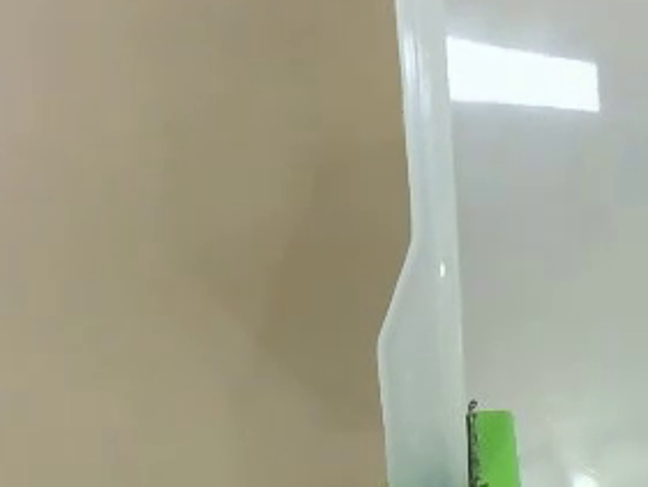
1. Looking at this photo, what's the depth of the surface at (x=538, y=310), in centimeters?
Maybe 19.7 cm.
2. Kindly provide the distance between the surface at (x=545, y=213) and the surface at (x=247, y=305). Give it in centimeters.
10.5 cm or so.
3. Depth of the surface at (x=247, y=305) from the viewer, in centimeters?
Depth: 25.8 cm.
4. What's the distance from my viewpoint to the surface at (x=35, y=153), in centimeters?
Approximately 25.4 cm.
5. Work out how far the surface at (x=35, y=153) is from the surface at (x=190, y=291). Give it in centimeters.
Looks like 6.6 cm.
